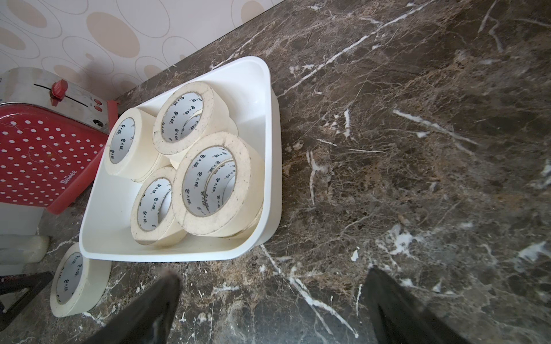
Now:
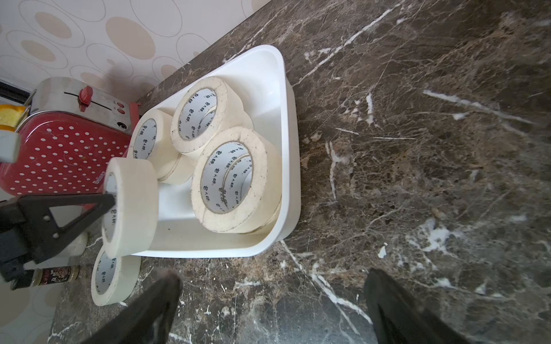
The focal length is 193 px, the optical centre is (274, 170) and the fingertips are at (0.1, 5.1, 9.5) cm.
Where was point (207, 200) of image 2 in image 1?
[188, 203]
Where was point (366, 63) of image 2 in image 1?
[345, 81]
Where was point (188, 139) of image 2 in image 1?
[171, 141]
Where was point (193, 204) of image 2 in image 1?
[174, 207]
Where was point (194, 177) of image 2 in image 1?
[175, 180]
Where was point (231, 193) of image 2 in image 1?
[213, 198]
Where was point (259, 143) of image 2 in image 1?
[243, 149]
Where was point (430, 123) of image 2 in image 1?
[398, 139]
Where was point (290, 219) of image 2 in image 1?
[271, 223]
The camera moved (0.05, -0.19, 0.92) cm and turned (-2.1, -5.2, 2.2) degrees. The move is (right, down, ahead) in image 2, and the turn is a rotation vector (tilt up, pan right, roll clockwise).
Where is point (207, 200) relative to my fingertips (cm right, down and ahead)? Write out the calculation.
Same point in image 1: (188, 203)
Lens distortion: small
Without the rotation = (188, 203) rotated by (2.1, 5.2, -2.2) degrees = (210, 198)
Disparity in x = 210 - 207 = 3 px, too small to triangulate
Estimated depth ≈ 23.2 cm
Right of the camera ≈ -8.1 cm
Down from the camera ≈ 3.4 cm
From the fingertips = (right, down, depth) - fingertips = (-8.1, 3.4, 23.2) - (0.1, 5.1, 9.5) = (-8.2, -1.7, 13.7) cm
Between the fingers? no
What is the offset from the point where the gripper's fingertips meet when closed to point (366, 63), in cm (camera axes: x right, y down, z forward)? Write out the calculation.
Same point in image 1: (345, 81)
Lens distortion: small
Without the rotation = (345, 81) rotated by (2.1, 5.2, -2.2) degrees = (363, 65)
Disparity in x = 363 - 366 = -3 px, too small to triangulate
Estimated depth ≈ 25.2 cm
Right of the camera ≈ 12.0 cm
Down from the camera ≈ -13.1 cm
From the fingertips = (right, down, depth) - fingertips = (12.0, -13.1, 25.2) - (0.1, 5.1, 9.5) = (11.9, -18.2, 15.7) cm
Between the fingers? no
